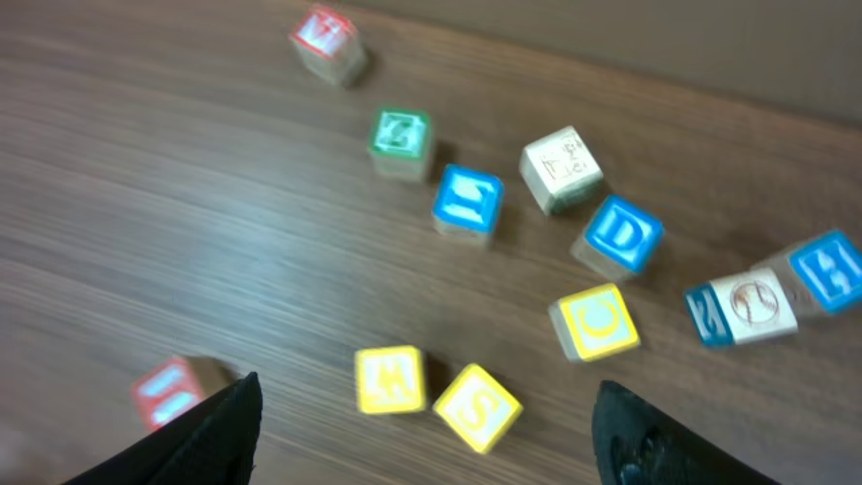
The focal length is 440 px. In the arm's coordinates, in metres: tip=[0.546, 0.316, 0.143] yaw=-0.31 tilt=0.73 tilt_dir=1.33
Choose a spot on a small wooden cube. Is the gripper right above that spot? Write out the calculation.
Small wooden cube: pixel (391, 376)
Going straight down, the gripper lands at: (444, 388)
Offset right in the picture ~ -0.025 m
Offset up in the picture ~ 0.006 m
Picture right, in the arm's axes = (cos(yaw), sin(yaw)) = (cos(-0.31), sin(-0.31)) = (0.952, -0.305)
Picture up, in the arm's axes = (-sin(yaw), cos(yaw)) = (0.305, 0.952)
Move = offset right * picture right + offset up * picture up = -0.025 * (0.952, -0.305) + 0.006 * (0.305, 0.952) = (-0.022, 0.013) m
Target = tip + move = (0.546, 0.316) + (-0.022, 0.013) = (0.524, 0.329) m
Distance to move = sqrt((-0.022)**2 + 0.013**2) = 0.026 m
Lined up (within 0.02 m)? 0.026 >= 0.02, so no
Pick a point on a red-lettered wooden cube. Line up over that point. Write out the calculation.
Red-lettered wooden cube: pixel (325, 38)
Going straight down, the gripper lands at: (444, 388)
Offset right in the picture ~ -0.073 m
Offset up in the picture ~ 0.208 m
Picture right, in the arm's axes = (cos(yaw), sin(yaw)) = (cos(-0.31), sin(-0.31)) = (0.952, -0.305)
Picture up, in the arm's axes = (-sin(yaw), cos(yaw)) = (0.305, 0.952)
Move = offset right * picture right + offset up * picture up = -0.073 * (0.952, -0.305) + 0.208 * (0.305, 0.952) = (-0.006, 0.220) m
Target = tip + move = (0.546, 0.316) + (-0.006, 0.220) = (0.540, 0.536) m
Distance to move = sqrt((-0.006)**2 + 0.220**2) = 0.220 m
Lined up to begin with (within 0.02 m)? 0.220 >= 0.02, so no
